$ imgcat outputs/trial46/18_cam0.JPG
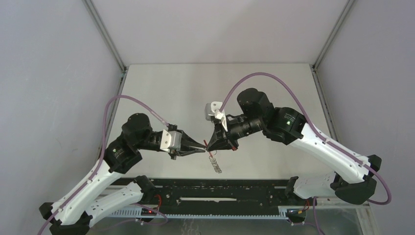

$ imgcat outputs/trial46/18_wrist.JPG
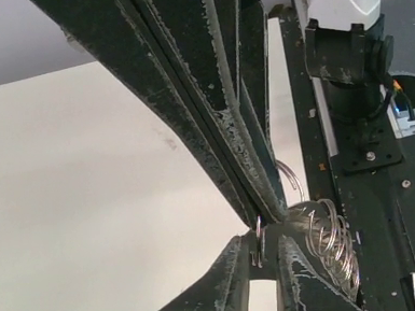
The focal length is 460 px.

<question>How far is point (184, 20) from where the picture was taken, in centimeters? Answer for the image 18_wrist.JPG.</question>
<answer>11.5 cm.</answer>
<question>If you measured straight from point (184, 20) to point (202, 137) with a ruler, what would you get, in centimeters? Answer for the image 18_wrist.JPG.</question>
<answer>3.1 cm.</answer>
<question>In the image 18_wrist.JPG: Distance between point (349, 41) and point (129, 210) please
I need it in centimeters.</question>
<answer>33.7 cm.</answer>
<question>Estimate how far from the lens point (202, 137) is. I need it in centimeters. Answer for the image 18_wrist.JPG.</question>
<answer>12.8 cm.</answer>
